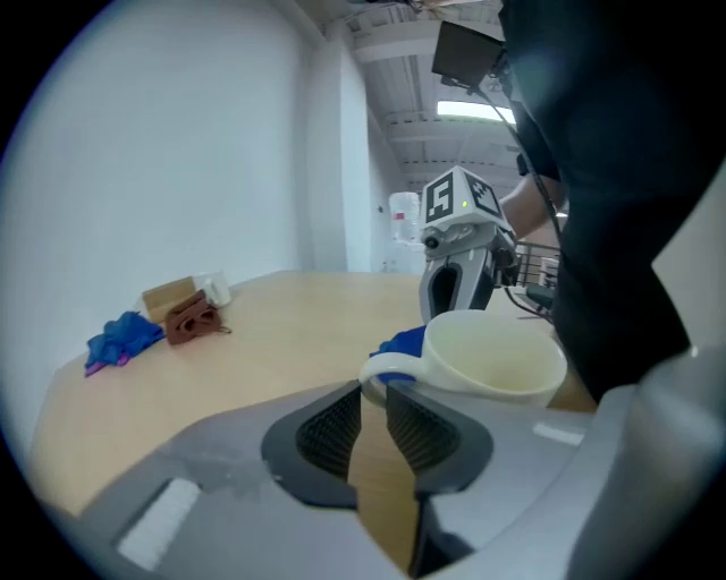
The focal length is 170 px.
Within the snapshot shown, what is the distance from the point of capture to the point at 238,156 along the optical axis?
0.508m

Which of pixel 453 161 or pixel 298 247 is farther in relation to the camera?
pixel 453 161

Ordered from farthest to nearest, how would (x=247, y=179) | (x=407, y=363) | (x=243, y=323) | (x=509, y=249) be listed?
(x=247, y=179) → (x=243, y=323) → (x=509, y=249) → (x=407, y=363)

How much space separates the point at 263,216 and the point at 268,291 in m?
0.447

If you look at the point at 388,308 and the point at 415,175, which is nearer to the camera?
the point at 388,308

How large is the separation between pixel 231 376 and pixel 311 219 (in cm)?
102.7

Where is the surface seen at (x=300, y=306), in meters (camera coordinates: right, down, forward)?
(-0.152, 0.033, 0.377)

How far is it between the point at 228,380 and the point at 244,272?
2.070ft

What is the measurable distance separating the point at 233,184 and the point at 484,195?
0.839 meters

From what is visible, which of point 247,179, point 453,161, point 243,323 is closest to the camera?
point 243,323

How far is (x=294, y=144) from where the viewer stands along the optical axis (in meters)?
0.771

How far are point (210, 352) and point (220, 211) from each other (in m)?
0.596

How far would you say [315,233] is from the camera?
1030 mm

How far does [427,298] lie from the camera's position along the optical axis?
7.85 inches

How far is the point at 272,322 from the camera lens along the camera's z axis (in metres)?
0.302

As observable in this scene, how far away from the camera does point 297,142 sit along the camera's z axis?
0.790 metres

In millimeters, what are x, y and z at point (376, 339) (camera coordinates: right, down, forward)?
(14, 70, 246)

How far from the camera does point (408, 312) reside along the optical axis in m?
0.333

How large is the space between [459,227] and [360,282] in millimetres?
419

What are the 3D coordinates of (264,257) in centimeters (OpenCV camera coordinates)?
(-48.2, -16.4, 73.7)

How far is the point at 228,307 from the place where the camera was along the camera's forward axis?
14.63 inches

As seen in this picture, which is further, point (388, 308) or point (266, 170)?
point (266, 170)

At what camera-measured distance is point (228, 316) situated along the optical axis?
323mm
